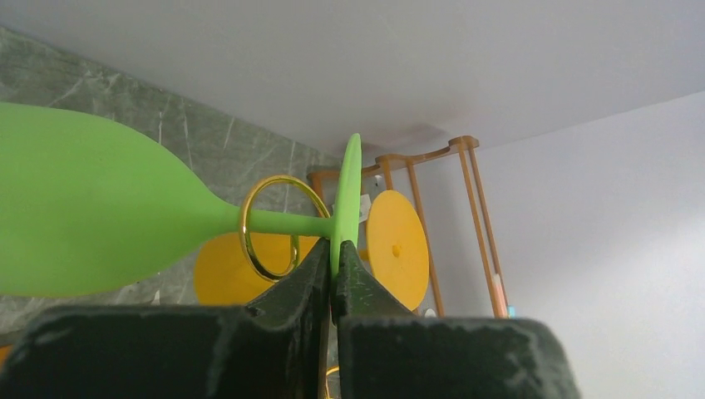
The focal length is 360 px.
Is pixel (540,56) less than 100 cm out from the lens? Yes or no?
yes

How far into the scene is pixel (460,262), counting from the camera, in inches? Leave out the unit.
34.8

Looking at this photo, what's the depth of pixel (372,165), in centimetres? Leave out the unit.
83.4

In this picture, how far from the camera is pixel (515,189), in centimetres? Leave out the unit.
83.7

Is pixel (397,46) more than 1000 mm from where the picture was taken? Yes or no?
no

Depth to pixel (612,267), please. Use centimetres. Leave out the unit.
72.2

